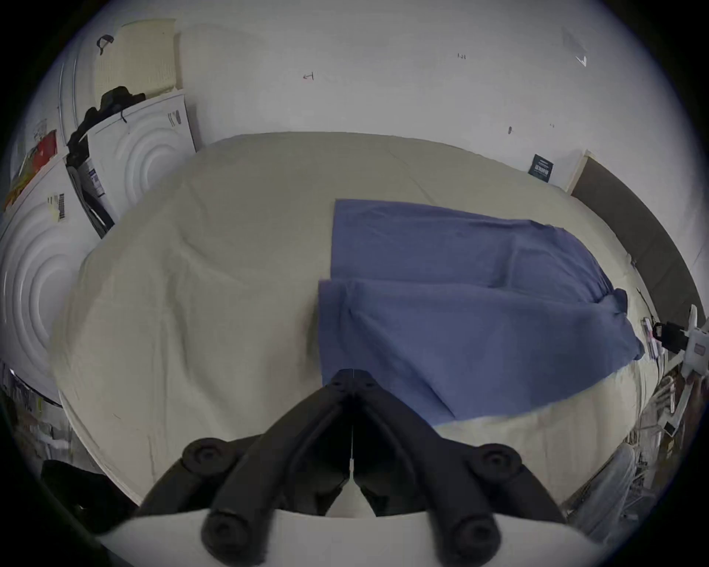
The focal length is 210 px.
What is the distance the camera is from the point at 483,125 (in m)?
0.678

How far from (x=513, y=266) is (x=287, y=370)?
0.319 meters

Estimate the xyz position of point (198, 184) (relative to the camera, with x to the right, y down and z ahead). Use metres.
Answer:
(-0.384, -0.246, 0.383)

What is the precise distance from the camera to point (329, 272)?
230 mm

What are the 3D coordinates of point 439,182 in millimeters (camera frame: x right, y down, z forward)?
(191, -231, 414)

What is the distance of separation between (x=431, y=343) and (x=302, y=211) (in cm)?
25.6

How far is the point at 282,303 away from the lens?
0.203 metres

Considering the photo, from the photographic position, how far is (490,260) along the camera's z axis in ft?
0.850

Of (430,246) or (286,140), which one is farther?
(286,140)

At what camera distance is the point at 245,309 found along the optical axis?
194 mm

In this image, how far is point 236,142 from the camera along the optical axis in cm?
64.2

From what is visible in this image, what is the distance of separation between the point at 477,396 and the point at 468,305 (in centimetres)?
9.9

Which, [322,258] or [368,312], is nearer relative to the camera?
[368,312]

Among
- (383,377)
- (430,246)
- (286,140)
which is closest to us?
(383,377)

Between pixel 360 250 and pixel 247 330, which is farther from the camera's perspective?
pixel 360 250

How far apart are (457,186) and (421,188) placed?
112 mm

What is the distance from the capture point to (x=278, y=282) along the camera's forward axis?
0.218 meters

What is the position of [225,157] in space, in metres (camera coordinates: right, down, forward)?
(-0.418, -0.411, 0.511)

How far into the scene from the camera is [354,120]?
2.455 feet

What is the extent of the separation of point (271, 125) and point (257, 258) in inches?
36.68

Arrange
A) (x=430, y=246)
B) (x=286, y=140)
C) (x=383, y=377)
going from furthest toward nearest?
(x=286, y=140) → (x=430, y=246) → (x=383, y=377)

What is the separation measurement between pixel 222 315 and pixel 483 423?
0.277 m

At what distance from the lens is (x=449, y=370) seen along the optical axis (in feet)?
0.556
